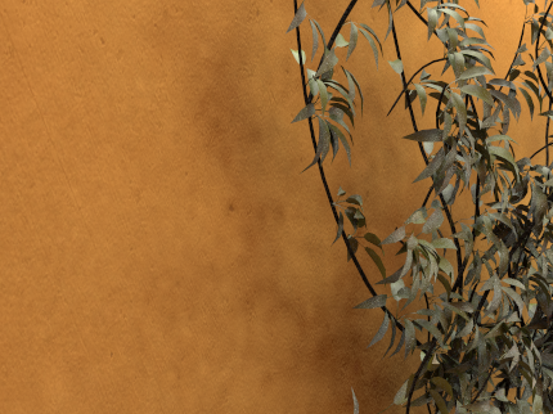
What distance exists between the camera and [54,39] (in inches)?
66.7

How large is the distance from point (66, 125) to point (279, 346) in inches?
24.5

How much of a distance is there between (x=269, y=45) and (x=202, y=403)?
0.65m

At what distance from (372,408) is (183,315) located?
1.97 feet

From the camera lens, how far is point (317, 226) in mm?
2184

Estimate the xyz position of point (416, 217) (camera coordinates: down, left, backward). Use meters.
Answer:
(0.02, -0.23, -1.88)

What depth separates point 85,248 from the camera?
5.67 feet

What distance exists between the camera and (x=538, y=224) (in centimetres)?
226

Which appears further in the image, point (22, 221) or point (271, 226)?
point (271, 226)

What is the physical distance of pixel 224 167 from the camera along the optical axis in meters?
1.98

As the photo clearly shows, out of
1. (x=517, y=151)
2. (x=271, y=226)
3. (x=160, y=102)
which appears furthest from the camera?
(x=517, y=151)

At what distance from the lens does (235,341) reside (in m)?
1.99

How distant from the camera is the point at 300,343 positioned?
2136 millimetres

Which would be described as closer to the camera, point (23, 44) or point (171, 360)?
point (23, 44)

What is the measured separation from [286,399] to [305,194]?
0.39 metres

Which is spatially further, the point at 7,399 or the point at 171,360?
the point at 171,360

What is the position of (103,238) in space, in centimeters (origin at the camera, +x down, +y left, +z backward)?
(5, 27, -176)

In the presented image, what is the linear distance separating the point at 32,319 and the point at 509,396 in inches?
59.3

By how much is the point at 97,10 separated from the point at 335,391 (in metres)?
0.89

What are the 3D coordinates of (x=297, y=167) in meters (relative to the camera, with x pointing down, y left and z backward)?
(-0.07, -0.04, -2.14)

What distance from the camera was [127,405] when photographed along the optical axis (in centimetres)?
179

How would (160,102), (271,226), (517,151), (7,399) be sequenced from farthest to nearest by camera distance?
1. (517,151)
2. (271,226)
3. (160,102)
4. (7,399)

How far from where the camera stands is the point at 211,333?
1.94 m
